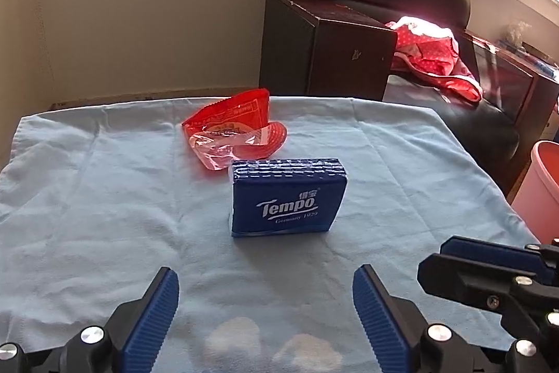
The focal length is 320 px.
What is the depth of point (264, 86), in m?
1.201
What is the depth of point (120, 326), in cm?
7.9
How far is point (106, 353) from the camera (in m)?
0.068
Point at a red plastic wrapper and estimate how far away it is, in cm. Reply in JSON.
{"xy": [225, 131], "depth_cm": 30.1}
